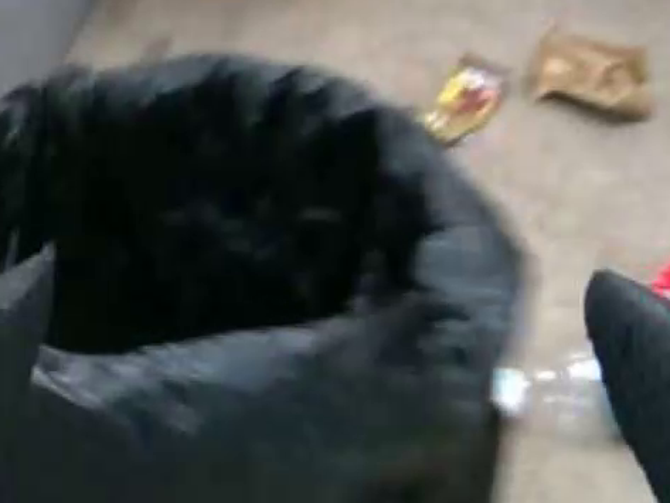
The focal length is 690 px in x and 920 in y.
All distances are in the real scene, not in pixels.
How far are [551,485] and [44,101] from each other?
1.412 ft

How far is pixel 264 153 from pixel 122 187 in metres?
0.088

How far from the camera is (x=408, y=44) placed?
1204 millimetres

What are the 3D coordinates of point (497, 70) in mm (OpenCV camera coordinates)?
(243, -205, 1091)

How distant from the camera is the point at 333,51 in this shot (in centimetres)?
119.1

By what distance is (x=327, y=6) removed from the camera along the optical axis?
133.4 centimetres

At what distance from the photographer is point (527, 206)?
33.39 inches

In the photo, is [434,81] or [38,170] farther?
[434,81]

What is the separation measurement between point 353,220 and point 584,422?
331mm

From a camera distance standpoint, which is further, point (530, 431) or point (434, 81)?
point (434, 81)

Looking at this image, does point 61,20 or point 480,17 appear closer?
point 61,20

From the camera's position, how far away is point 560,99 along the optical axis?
104.9 cm

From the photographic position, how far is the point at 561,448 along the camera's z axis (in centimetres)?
58.6

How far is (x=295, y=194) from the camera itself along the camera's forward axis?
0.388 m

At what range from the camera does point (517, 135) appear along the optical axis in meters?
0.974

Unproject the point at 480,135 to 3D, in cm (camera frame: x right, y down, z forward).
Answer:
(19.5, -11.8, 97.5)

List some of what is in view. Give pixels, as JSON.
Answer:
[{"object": "bin", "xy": [183, 322]}]

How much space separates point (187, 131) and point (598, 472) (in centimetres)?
38.9
